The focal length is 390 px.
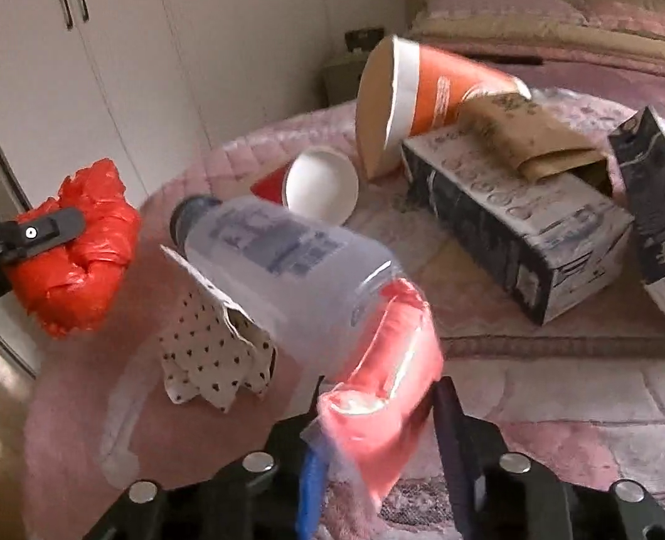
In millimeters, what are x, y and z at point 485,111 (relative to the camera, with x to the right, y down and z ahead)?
(82, -90, 191)

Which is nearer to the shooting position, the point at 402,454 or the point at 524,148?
the point at 402,454

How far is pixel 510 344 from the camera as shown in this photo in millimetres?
144

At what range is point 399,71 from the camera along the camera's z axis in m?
0.19

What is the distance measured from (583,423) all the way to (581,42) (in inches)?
61.78

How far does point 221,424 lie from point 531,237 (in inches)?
5.89

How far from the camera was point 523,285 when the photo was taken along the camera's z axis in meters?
0.15

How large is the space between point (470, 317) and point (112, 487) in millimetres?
187

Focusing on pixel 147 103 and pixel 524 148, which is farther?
pixel 147 103

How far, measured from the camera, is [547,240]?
0.424 feet

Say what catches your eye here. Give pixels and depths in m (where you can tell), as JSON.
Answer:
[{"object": "pink wrapper", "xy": [389, 385], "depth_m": 0.096}, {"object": "orange paper cup", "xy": [427, 91], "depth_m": 0.199}, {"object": "brown paper bag", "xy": [534, 135], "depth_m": 0.167}, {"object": "dotted scrap", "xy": [213, 354], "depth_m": 0.162}, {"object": "clear plastic bottle", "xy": [288, 266]}, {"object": "red paper cup", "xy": [320, 184], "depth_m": 0.219}]

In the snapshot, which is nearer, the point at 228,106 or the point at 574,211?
the point at 574,211

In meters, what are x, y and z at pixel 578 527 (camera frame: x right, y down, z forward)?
(0.048, 0.052, 0.053)

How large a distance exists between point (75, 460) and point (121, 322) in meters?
0.10

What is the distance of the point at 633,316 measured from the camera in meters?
0.13

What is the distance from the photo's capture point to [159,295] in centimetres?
23.3

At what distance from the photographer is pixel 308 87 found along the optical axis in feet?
6.36

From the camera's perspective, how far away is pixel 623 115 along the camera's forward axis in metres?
0.25
